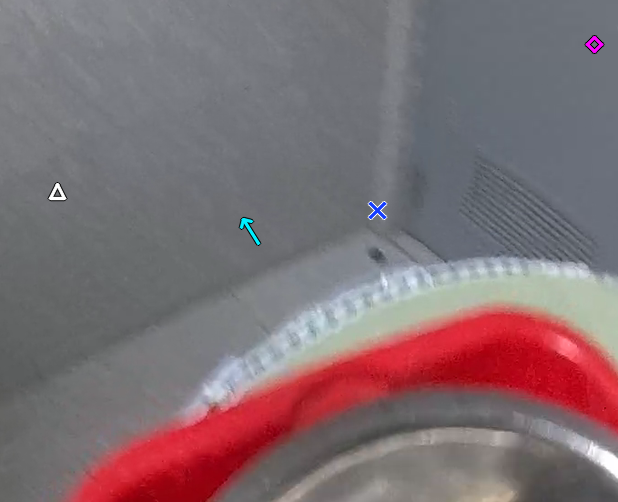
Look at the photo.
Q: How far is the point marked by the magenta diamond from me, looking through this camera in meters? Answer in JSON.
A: {"estimate_m": 1.010}
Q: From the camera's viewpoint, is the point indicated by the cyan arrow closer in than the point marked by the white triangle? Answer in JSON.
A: {"estimate": false}
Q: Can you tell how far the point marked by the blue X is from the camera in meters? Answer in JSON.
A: {"estimate_m": 1.756}
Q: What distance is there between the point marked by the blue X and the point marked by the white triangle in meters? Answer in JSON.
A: {"estimate_m": 0.980}
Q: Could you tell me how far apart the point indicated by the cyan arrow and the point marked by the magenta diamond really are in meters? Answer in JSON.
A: {"estimate_m": 0.965}
